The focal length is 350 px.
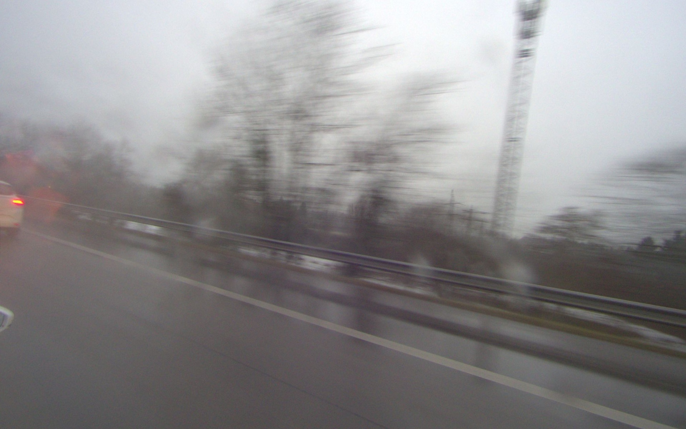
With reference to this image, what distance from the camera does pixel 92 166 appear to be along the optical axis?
32.7 m

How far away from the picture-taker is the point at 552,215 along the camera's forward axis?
4344 centimetres

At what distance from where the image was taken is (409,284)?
13056 millimetres

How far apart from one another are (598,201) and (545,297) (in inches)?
378

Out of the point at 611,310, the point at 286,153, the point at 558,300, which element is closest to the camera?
the point at 611,310

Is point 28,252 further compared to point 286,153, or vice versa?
point 286,153

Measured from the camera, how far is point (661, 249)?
14.7 metres

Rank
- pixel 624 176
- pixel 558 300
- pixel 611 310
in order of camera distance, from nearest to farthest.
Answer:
1. pixel 611 310
2. pixel 558 300
3. pixel 624 176

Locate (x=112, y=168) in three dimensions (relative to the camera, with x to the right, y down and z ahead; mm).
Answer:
(-21159, -4880, 32083)

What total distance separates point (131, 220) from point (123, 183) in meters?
13.6

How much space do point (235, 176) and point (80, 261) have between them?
11025 mm

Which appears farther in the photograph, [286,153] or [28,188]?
[286,153]

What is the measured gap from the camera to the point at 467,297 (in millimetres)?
11514

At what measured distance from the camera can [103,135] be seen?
1296 inches

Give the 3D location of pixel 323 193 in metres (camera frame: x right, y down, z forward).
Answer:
(-0.95, -1.31, 15.71)

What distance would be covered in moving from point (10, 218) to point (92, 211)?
1076cm

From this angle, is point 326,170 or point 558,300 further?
point 326,170

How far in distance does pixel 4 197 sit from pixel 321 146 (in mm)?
9456

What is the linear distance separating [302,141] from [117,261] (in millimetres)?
12516

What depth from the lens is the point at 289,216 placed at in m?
17.2

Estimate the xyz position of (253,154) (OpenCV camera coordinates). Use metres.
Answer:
(-4.23, -3.12, 16.39)

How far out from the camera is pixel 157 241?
14655 millimetres

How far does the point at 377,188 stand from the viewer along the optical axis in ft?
48.5
